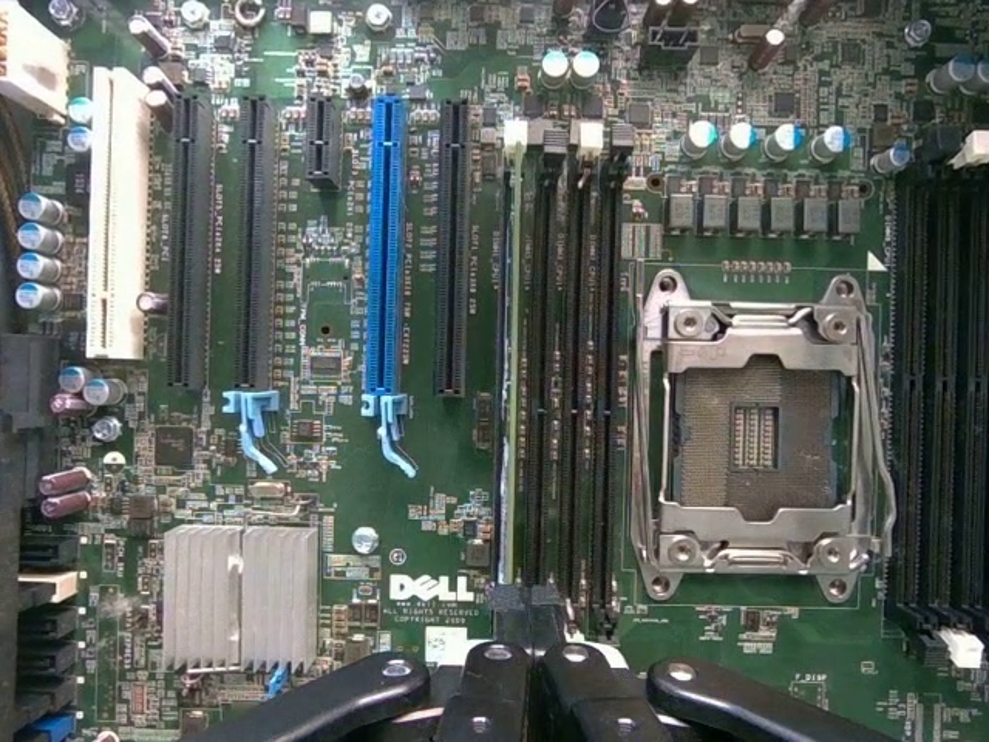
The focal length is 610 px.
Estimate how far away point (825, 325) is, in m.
0.19
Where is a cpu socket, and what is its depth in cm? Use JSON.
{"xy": [757, 401], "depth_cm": 19.1}
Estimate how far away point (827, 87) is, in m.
0.19
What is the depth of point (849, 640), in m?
0.19
